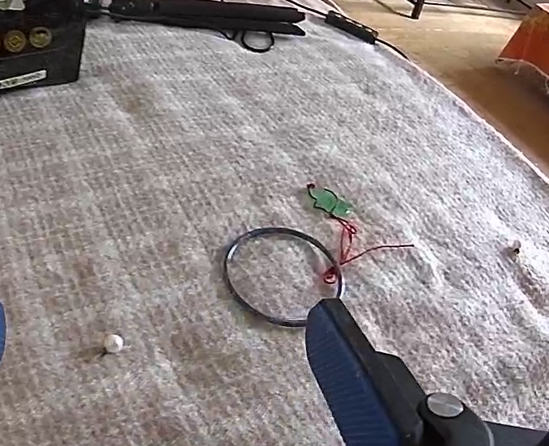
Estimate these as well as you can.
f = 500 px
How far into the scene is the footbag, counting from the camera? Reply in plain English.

I can't tell, because I don't see any footbag.

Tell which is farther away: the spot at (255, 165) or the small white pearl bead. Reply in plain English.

The farther one is the spot at (255, 165).

